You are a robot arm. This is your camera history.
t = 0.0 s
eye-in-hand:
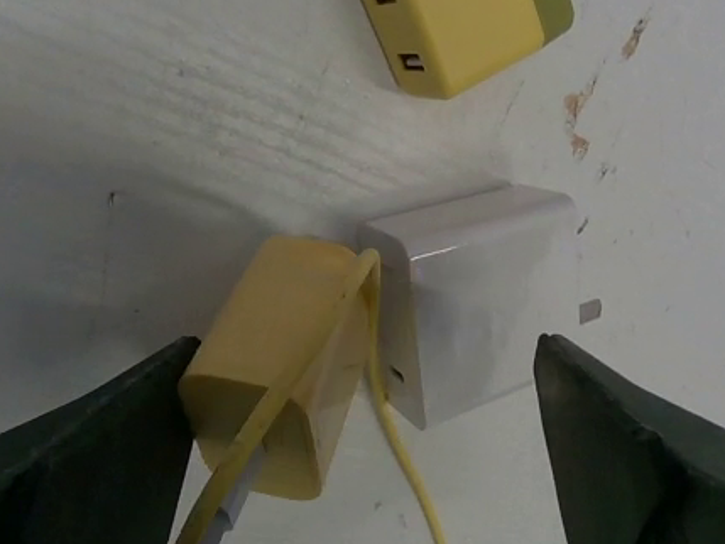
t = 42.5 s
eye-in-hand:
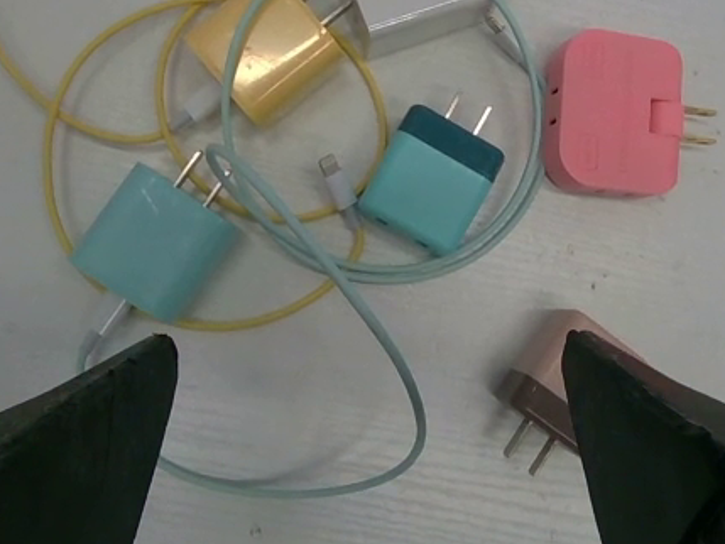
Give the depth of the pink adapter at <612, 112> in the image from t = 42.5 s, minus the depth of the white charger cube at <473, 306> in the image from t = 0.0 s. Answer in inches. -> 3.5 inches
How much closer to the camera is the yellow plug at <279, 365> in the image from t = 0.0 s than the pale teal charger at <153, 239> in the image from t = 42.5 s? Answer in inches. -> 4.0 inches
